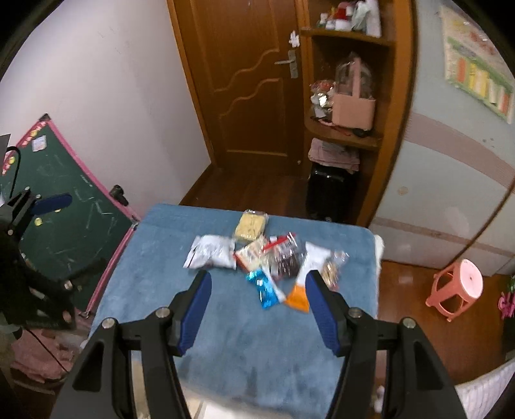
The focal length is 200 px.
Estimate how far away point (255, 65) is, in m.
0.96
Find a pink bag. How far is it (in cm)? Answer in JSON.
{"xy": [354, 106], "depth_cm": 60.6}
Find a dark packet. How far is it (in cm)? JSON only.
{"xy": [285, 259], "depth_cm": 39.5}
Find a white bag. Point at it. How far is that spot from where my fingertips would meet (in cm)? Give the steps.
Where the fingertips would meet: at (259, 275), depth ≈ 12.9 cm
White bag: at (211, 251), depth ≈ 40.6 cm
Forward = object depth − fingertip depth = 40.6 − 12.9 = 27.7 cm
Right of the fingertips ≈ -10.0 cm
Down from the fingertips ≈ 2.8 cm
Straight-line distance = √(forward² + right² + down²) = √(27.7² + (-10.0)² + 2.8²) = 29.6 cm
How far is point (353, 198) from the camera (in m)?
1.00
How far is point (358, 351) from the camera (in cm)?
5.5
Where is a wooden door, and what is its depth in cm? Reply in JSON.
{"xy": [251, 81], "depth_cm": 105.8}
